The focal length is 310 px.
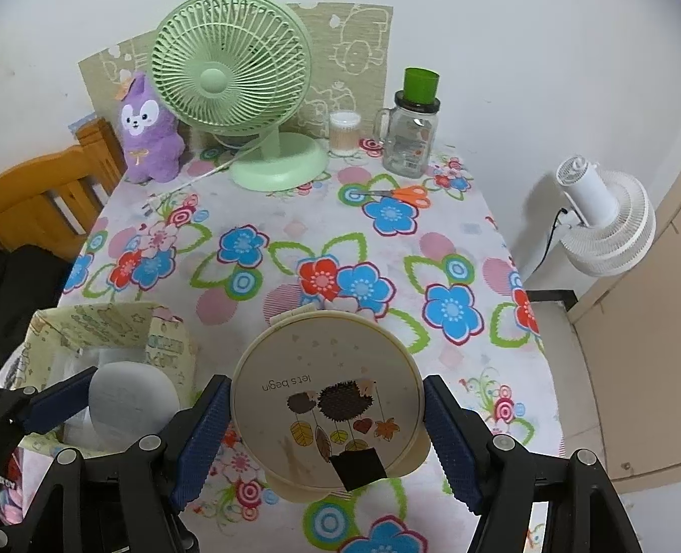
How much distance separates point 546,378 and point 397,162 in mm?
399

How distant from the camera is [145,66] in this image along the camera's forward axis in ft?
1.30

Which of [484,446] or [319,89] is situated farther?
[319,89]

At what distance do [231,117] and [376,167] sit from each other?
0.28 meters

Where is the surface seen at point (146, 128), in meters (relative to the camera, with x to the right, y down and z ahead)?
(-0.338, -0.271, 0.427)

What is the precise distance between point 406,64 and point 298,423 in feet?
1.96

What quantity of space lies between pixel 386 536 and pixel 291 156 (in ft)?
1.82

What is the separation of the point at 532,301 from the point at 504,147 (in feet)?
3.01

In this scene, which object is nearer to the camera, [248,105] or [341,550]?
[341,550]

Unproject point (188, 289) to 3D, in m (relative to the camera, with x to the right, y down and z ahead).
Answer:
(-0.197, 0.015, 0.368)

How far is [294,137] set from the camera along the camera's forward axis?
54.3 cm

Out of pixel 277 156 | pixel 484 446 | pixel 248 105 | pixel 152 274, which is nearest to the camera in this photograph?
pixel 484 446

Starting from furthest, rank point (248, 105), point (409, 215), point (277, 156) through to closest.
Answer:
point (277, 156), point (409, 215), point (248, 105)

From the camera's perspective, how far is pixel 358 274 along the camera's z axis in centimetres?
38.9

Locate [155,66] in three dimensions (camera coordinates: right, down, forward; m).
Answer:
(-0.230, -0.277, 0.275)

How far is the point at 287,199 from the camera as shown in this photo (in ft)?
1.54

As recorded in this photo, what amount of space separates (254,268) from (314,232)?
9.9 cm

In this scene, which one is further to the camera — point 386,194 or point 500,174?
point 500,174

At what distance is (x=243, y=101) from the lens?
12.52 inches

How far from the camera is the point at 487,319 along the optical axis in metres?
0.36

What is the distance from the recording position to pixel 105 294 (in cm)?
36.0

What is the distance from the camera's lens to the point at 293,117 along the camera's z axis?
1.813ft

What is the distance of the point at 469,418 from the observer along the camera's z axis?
0.276ft
